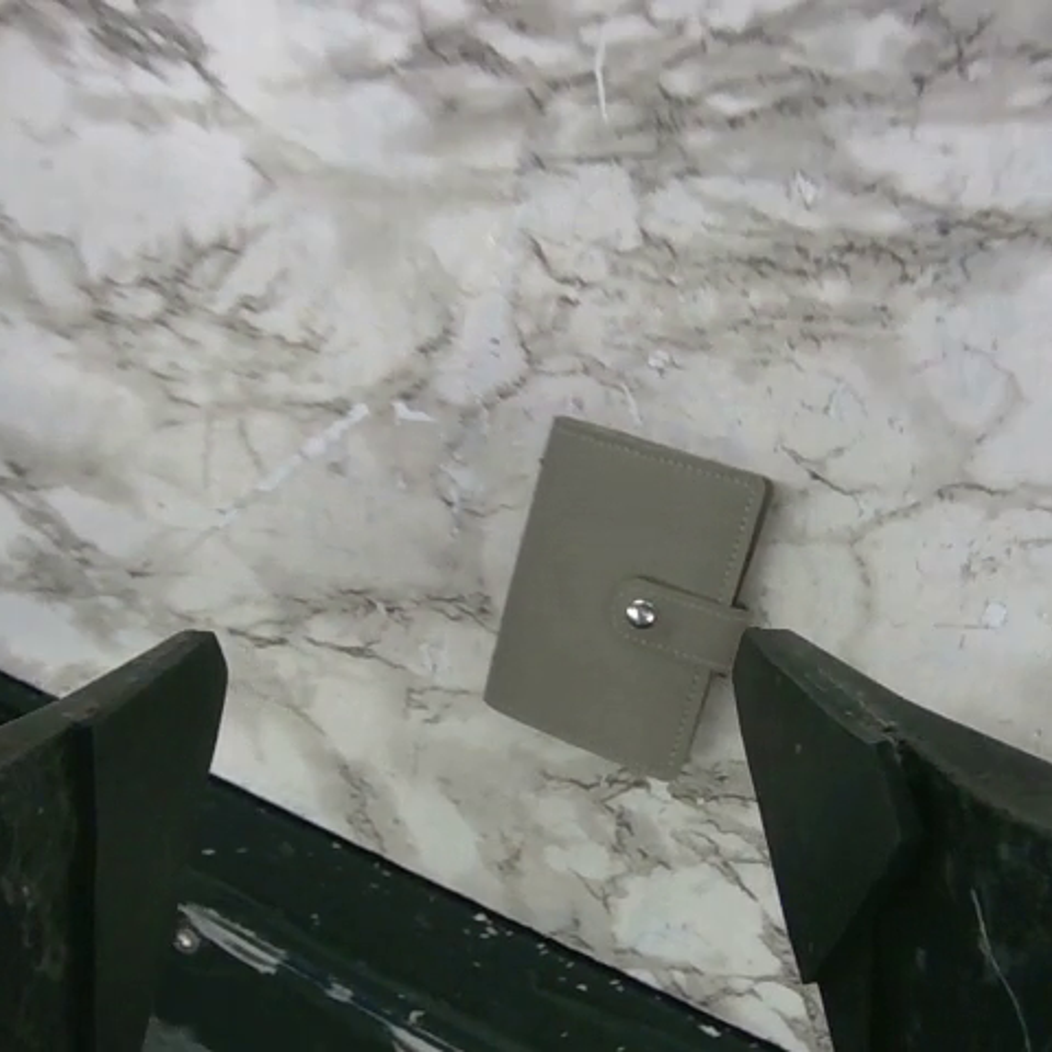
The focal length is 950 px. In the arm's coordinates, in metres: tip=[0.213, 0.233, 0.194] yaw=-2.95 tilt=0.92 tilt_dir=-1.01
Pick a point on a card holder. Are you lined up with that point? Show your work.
Card holder: at (623, 625)
Spot straight below the gripper: (724, 567)
Error right in the image ≈ -0.031 m
Error up in the image ≈ -0.019 m
Image right, in the arm's axes = (cos(yaw), sin(yaw)) = (cos(-2.95), sin(-2.95)) = (-0.982, -0.190)
Image up, in the arm's axes = (-sin(yaw), cos(yaw)) = (0.190, -0.982)
Move = error right × image right + error up × image up = -0.031 × (-0.982, -0.190) + (-0.019) × (0.190, -0.982) = (0.027, 0.025) m
New position = tip + move = (0.213, 0.233) + (0.027, 0.025) = (0.240, 0.258) m
Length of the move = √(0.027² + 0.025²) = 0.037 m
Lined up (within 0.02 m)? 0.037 ≥ 0.02, so no
